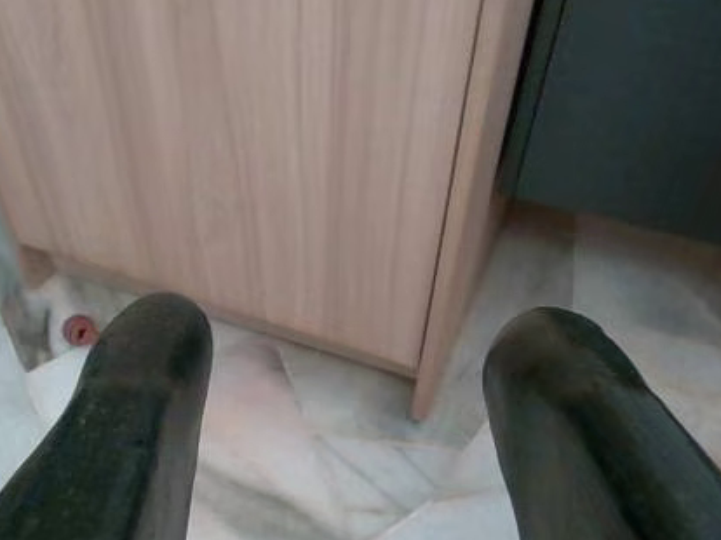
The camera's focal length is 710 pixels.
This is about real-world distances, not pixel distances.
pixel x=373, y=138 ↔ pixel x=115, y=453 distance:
55.3 cm
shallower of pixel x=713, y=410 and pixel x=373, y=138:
pixel x=373, y=138
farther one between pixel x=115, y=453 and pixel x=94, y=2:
pixel x=94, y=2
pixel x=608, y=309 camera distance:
99.0 cm
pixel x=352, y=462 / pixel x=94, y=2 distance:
52.8 cm
